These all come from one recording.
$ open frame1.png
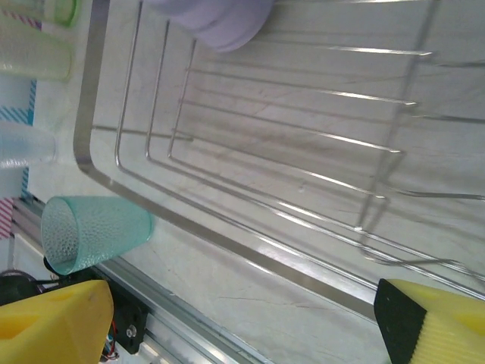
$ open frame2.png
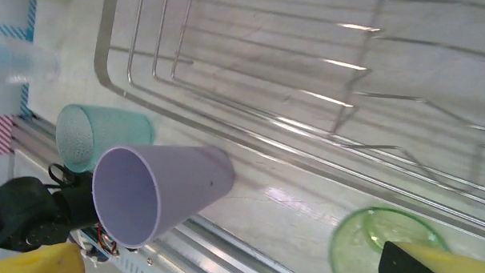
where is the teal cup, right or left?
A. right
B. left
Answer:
B
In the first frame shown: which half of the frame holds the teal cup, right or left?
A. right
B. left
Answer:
B
